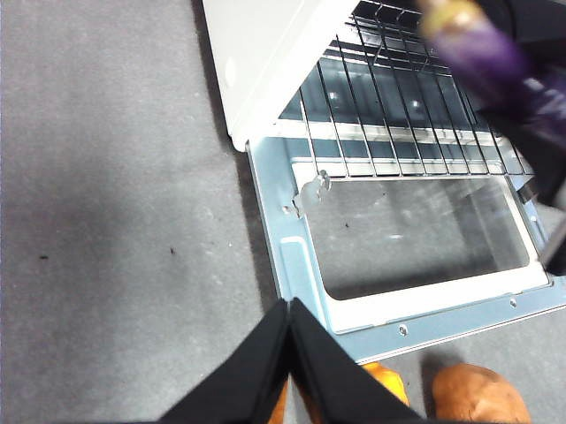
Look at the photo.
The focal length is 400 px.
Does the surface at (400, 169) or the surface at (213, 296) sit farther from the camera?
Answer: The surface at (400, 169).
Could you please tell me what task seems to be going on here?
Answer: Putting a purple item into a toaster oven
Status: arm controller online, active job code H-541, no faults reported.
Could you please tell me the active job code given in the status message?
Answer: The active job code is H-541.
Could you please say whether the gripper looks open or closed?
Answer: Closed around a purple item
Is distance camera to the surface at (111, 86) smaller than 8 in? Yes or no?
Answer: No.
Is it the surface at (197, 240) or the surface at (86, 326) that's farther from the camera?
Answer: The surface at (197, 240).
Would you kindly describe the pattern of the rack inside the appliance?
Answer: The rack is made of thin, dark parallel bars with gaps between them.
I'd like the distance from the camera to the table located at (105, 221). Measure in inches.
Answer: 10.3 in.
